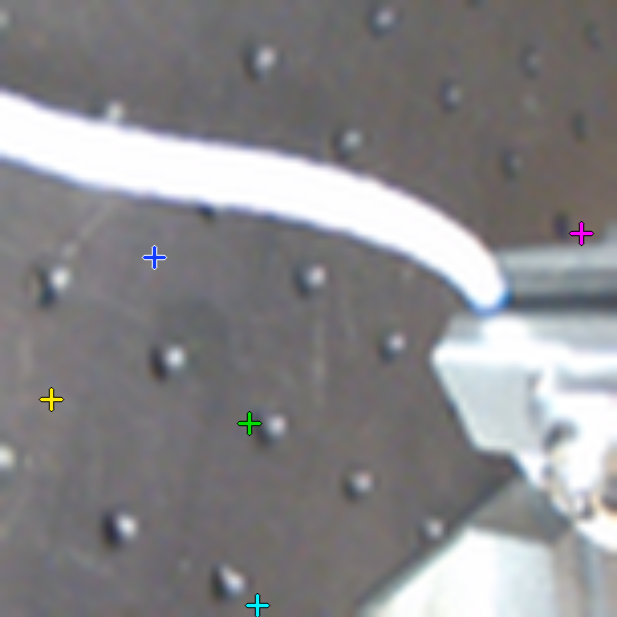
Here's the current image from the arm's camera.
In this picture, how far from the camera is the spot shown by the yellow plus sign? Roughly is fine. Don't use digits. fifteen centimetres
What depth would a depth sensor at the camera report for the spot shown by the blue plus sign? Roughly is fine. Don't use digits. sixteen centimetres
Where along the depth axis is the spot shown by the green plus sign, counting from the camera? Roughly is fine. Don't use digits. seventeen centimetres
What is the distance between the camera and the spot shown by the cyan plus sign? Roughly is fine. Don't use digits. seventeen centimetres
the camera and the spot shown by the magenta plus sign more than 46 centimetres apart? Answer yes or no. no
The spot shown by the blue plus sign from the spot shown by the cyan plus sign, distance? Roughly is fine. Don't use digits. six centimetres
